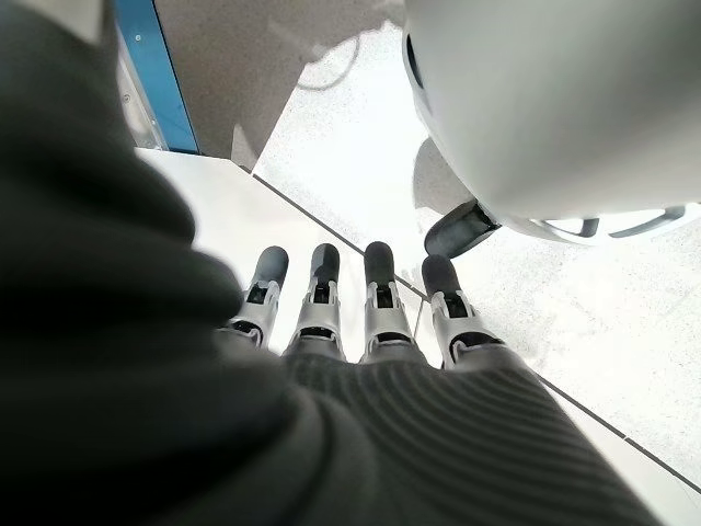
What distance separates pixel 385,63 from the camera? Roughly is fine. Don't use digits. forty-eight centimetres
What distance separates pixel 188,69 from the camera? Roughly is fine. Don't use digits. sixty-one centimetres
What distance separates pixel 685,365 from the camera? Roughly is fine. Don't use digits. forty-three centimetres
